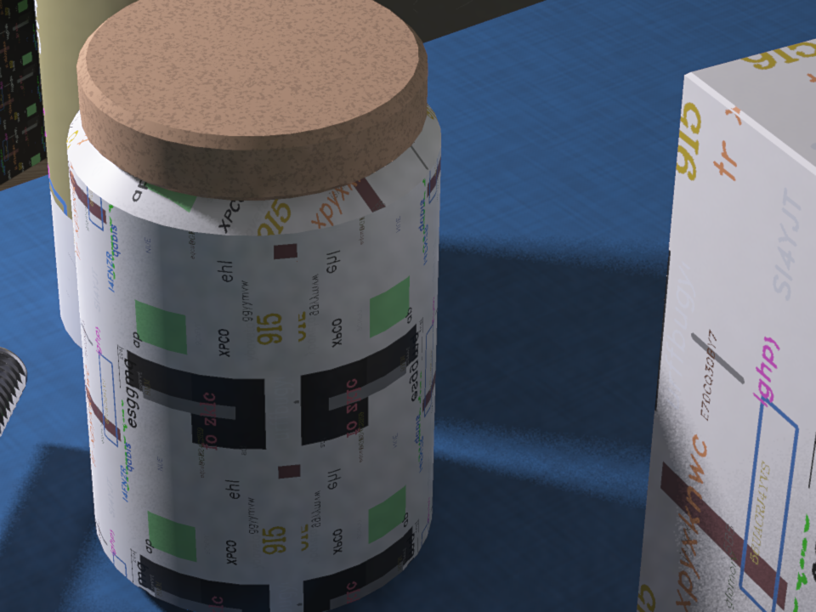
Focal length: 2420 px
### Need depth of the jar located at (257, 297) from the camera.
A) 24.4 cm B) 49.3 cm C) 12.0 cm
B

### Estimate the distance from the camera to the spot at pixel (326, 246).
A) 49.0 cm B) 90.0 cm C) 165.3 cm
A

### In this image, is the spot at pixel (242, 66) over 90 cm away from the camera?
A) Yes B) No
B

